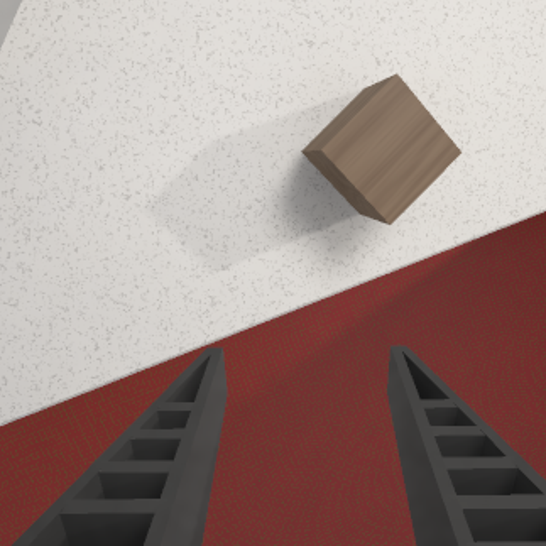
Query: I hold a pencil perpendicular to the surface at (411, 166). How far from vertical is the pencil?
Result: Around 0°.
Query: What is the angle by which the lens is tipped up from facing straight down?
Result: Around 15°.
